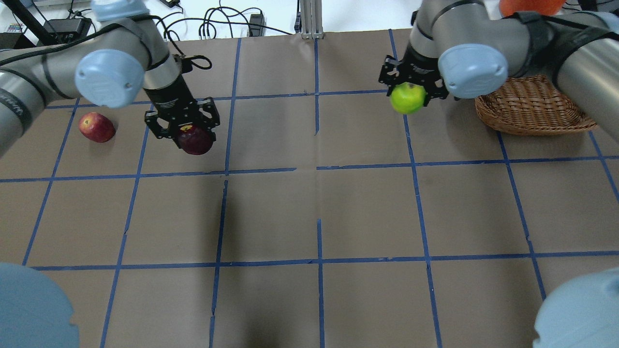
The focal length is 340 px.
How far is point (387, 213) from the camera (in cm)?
82.6
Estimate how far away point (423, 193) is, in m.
0.841
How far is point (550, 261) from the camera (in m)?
0.760
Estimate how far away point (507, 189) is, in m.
0.835
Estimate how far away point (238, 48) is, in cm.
107.7
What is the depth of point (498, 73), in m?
0.418
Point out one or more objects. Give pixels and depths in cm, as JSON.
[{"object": "aluminium frame post", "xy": [311, 10], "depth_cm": 97.4}]
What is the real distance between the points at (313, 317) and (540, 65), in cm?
61.6
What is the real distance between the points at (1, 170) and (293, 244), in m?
0.853
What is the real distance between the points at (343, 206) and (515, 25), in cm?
52.2
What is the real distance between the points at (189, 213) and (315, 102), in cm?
46.0
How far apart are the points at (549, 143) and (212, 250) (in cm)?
89.4
